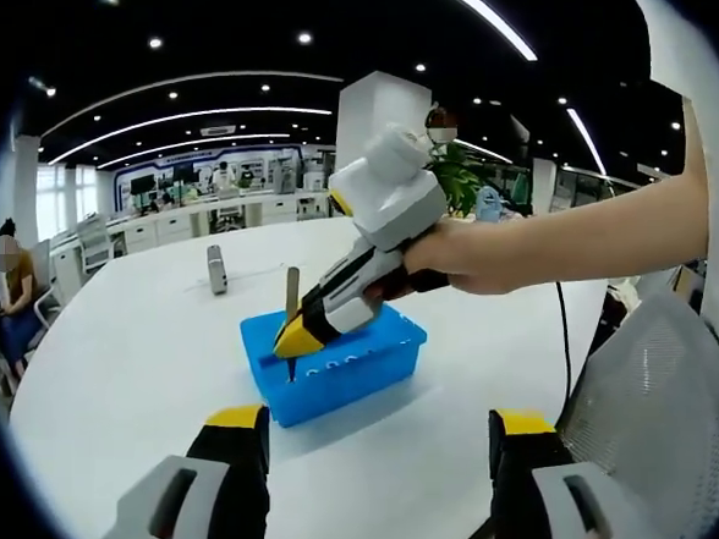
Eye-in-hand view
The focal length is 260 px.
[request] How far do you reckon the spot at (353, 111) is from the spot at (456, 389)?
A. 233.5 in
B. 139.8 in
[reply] B. 139.8 in
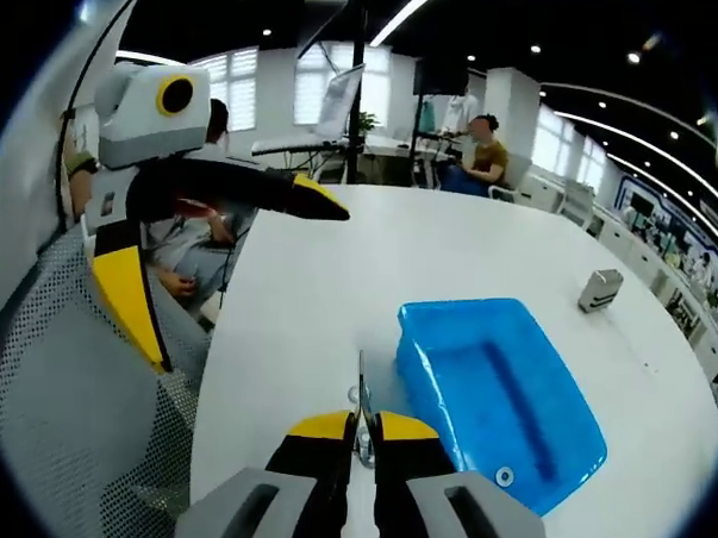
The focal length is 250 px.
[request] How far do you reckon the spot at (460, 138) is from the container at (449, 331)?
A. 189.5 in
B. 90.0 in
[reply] B. 90.0 in
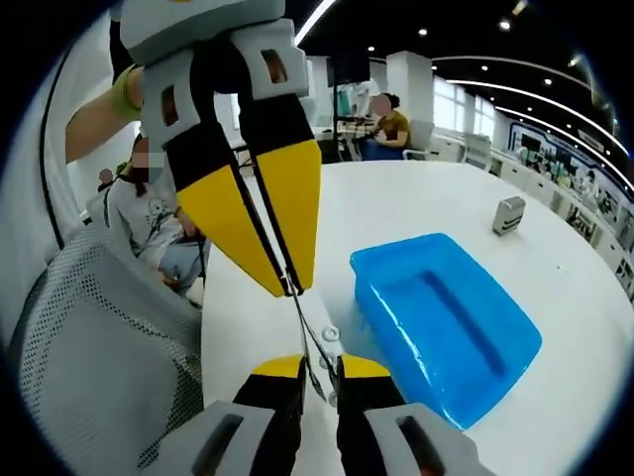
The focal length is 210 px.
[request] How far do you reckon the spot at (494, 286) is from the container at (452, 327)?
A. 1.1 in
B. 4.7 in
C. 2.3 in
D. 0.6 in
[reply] C. 2.3 in
